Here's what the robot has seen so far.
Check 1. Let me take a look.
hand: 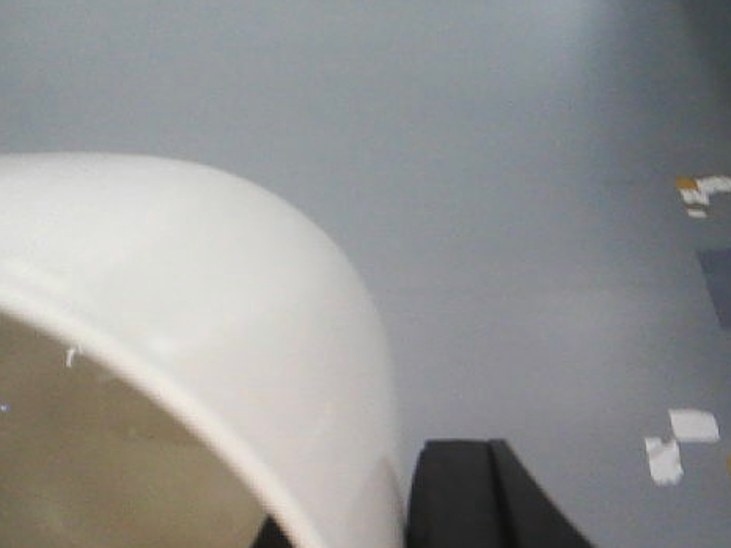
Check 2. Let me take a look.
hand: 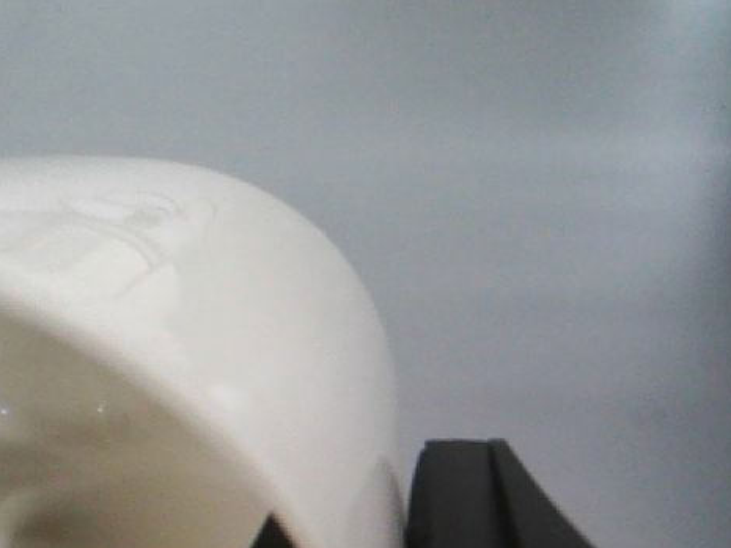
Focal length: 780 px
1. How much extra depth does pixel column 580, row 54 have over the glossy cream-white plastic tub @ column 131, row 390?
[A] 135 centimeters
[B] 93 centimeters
B
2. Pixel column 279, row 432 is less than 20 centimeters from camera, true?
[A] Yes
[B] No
A
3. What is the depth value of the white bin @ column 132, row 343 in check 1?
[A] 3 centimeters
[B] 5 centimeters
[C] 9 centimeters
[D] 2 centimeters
C
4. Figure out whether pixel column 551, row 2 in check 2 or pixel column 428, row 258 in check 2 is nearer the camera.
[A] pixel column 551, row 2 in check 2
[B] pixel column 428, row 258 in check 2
A
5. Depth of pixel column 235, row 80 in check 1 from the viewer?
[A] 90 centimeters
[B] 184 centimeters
B
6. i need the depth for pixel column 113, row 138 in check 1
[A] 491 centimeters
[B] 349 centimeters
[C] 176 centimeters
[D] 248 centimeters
C
